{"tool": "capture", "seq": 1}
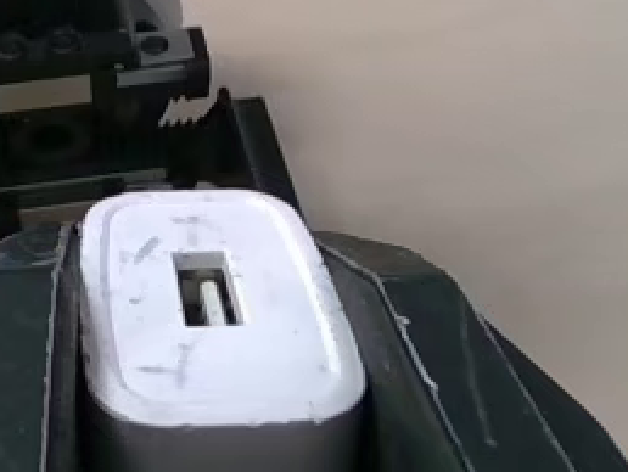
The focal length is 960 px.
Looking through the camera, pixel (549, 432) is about 6.8 cm away.
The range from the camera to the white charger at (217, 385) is 7.2 cm.
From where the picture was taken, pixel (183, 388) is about 7.1 cm away.
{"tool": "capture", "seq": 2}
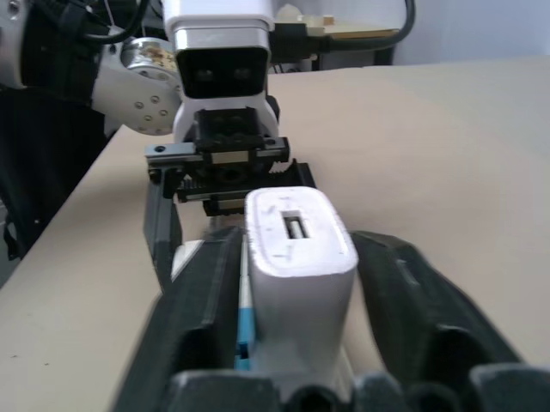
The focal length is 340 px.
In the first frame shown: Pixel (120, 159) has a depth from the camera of 18.8 cm.
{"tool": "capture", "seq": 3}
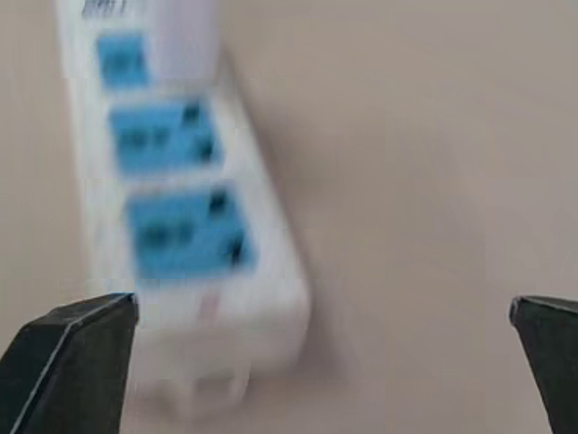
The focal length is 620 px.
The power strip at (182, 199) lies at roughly 19.2 cm from the camera.
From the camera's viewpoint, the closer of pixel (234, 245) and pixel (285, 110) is pixel (234, 245).
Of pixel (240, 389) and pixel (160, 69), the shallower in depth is pixel (240, 389).
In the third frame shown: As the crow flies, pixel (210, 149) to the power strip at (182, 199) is 2.4 cm.
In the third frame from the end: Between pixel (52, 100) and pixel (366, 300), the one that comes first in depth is pixel (366, 300).
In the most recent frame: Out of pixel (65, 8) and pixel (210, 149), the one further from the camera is pixel (65, 8).
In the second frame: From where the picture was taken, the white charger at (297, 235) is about 8.8 cm away.
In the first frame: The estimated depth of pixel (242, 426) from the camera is 7.0 cm.
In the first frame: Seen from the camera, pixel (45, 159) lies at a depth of 18.1 cm.
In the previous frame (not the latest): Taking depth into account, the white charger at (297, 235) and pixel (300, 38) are 12.1 cm apart.
